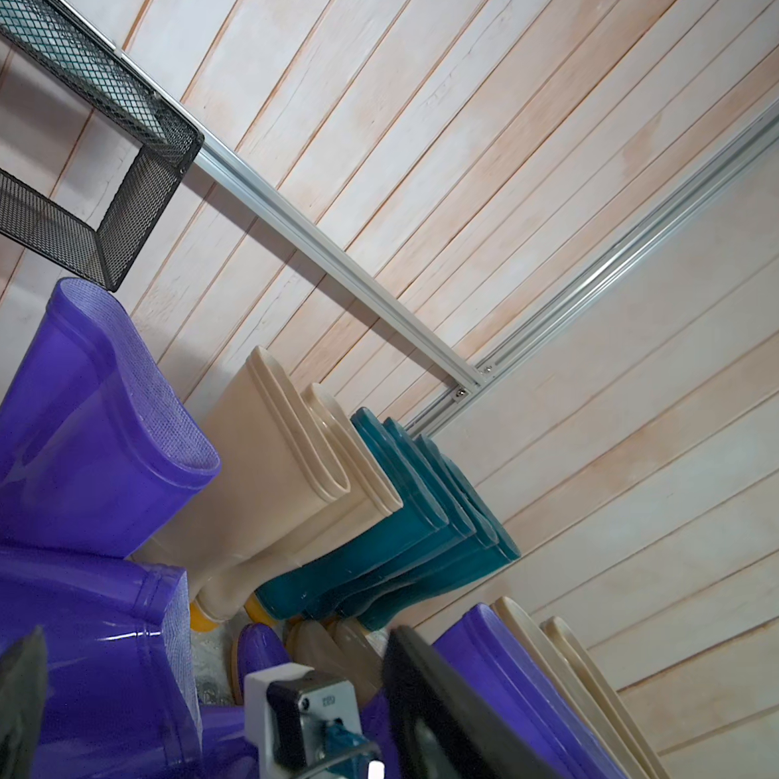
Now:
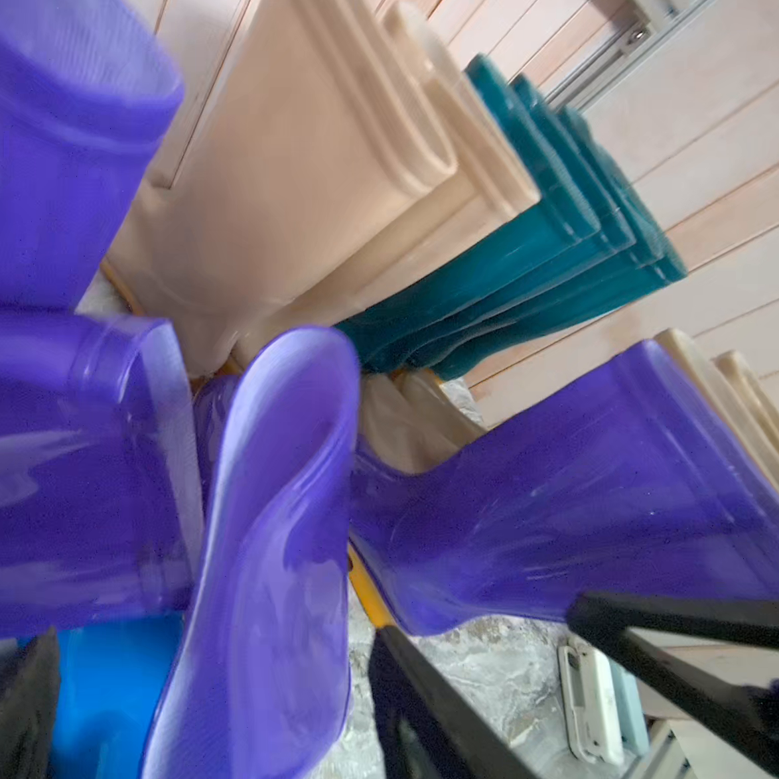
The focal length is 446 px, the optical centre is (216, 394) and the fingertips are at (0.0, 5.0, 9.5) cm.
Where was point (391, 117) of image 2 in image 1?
[312, 458]
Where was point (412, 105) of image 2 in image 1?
[322, 450]
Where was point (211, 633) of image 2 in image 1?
out of view
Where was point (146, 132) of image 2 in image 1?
[202, 482]
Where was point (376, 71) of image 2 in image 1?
[302, 431]
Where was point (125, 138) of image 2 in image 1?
[193, 484]
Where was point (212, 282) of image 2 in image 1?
[191, 538]
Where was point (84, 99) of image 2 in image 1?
[176, 466]
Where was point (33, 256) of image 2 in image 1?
[122, 531]
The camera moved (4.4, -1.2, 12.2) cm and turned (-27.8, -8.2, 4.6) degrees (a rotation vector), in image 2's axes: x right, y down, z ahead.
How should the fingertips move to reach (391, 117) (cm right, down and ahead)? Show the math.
In image 1: (312, 458)
Lens distortion: small, but non-square pixels can throw off triangulation
Depth by eye ≈ 20.6 cm
Right of the camera ≈ 8.1 cm
Down from the camera ≈ -12.0 cm
From the fingertips = (right, down, depth) − fingertips = (8.1, -12.0, 20.6) − (0.0, 5.0, 9.5) = (8.1, -17.0, 11.1) cm
Is that point where the fingertips would close? no
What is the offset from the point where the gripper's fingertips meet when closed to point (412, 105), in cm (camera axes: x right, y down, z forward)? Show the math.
In image 1: (322, 450)
Lens distortion: small, but non-square pixels can throw off triangulation
Depth by eye ≈ 21.6 cm
Right of the camera ≈ 9.5 cm
Down from the camera ≈ -13.1 cm
From the fingertips = (right, down, depth) − fingertips = (9.5, -13.1, 21.6) − (0.0, 5.0, 9.5) = (9.5, -18.1, 12.1) cm
Is that point where the fingertips would close? no
